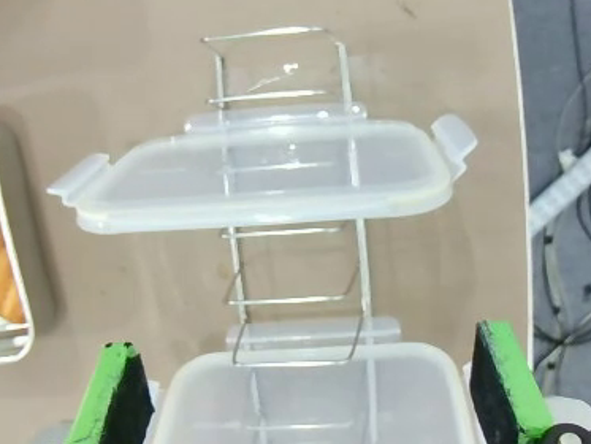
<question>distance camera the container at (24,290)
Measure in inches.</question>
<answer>around 15.1in</answer>
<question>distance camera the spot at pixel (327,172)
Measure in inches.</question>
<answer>around 11.2in</answer>
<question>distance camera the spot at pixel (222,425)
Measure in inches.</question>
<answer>around 13.5in</answer>
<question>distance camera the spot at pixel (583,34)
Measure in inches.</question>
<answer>around 46.2in</answer>
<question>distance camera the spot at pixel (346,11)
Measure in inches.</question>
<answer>around 14.9in</answer>
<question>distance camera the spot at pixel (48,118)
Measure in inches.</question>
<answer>around 16.2in</answer>
